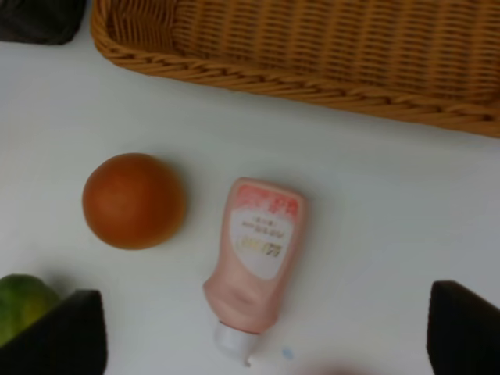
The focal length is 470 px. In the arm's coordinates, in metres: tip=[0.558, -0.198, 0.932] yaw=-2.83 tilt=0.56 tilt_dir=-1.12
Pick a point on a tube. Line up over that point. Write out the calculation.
Tube: pixel (258, 249)
Going straight down, the gripper lands at: (280, 284)
Error right in the picture ≈ -0.014 m
Error up in the picture ≈ 0.023 m
Picture right, in the arm's axes = (cos(yaw), sin(yaw)) = (cos(-2.83), sin(-2.83)) = (-0.952, -0.307)
Picture up, in the arm's axes = (-sin(yaw), cos(yaw)) = (0.307, -0.952)
Move = error right · picture right + error up · picture up = -0.014 · (-0.952, -0.307) + 0.023 · (0.307, -0.952) = (0.020, -0.018) m
Target = tip + move = (0.558, -0.198) + (0.020, -0.018) = (0.578, -0.216) m
Length of the move = √(0.020² + (-0.018)²) = 0.027 m
Lined up before the move (within 0.02 m)? 0.027 ≥ 0.02, so no
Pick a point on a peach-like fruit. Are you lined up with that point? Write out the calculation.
Peach-like fruit: pixel (134, 200)
Going straight down, the gripper lands at: (280, 284)
Error right in the picture ≈ -0.094 m
Error up in the picture ≈ 0.056 m
Picture right, in the arm's axes = (cos(yaw), sin(yaw)) = (cos(-2.83), sin(-2.83)) = (-0.952, -0.307)
Picture up, in the arm's axes = (-sin(yaw), cos(yaw)) = (0.307, -0.952)
Move = error right · picture right + error up · picture up = -0.094 · (-0.952, -0.307) + 0.056 · (0.307, -0.952) = (0.107, -0.024) m
Target = tip + move = (0.558, -0.198) + (0.107, -0.024) = (0.665, -0.222) m
Length of the move = √(0.107² + (-0.024)²) = 0.110 m
Lined up (within 0.02 m)? 0.110 ≥ 0.02, so no
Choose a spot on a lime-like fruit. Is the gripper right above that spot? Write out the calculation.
Lime-like fruit: pixel (19, 305)
Going straight down, the gripper lands at: (280, 284)
Error right in the picture ≈ -0.166 m
Error up in the picture ≈ -0.011 m
Picture right, in the arm's axes = (cos(yaw), sin(yaw)) = (cos(-2.83), sin(-2.83)) = (-0.952, -0.307)
Picture up, in the arm's axes = (-sin(yaw), cos(yaw)) = (0.307, -0.952)
Move = error right · picture right + error up · picture up = -0.166 · (-0.952, -0.307) + (-0.011) · (0.307, -0.952) = (0.155, 0.061) m
Target = tip + move = (0.558, -0.198) + (0.155, 0.061) = (0.713, -0.137) m
Length of the move = √(0.155² + 0.061²) = 0.167 m
Lined up (within 0.02 m)? 0.167 ≥ 0.02, so no
